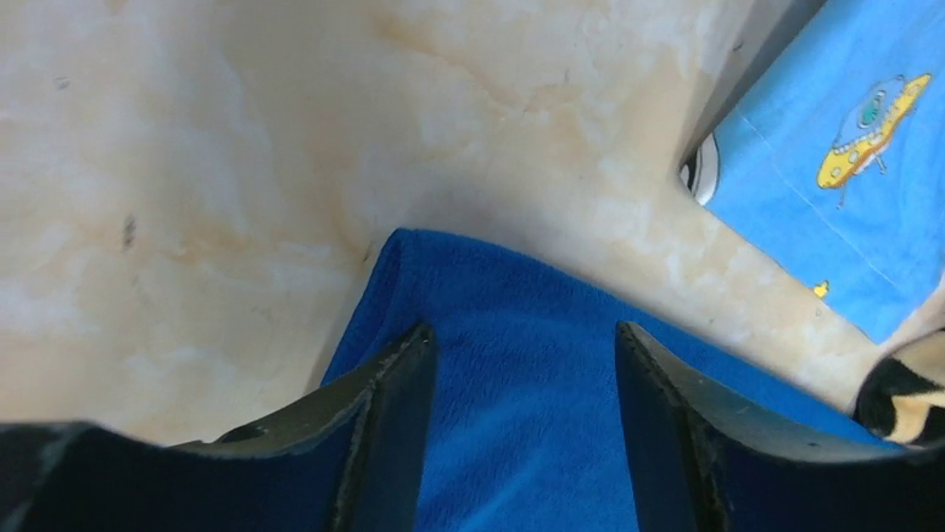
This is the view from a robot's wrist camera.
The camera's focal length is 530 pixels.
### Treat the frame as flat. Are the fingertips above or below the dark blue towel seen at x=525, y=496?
Above.

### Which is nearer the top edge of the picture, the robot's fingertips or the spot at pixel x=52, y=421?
The robot's fingertips.

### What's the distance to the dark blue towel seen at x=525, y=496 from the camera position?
About 19.3 centimeters.

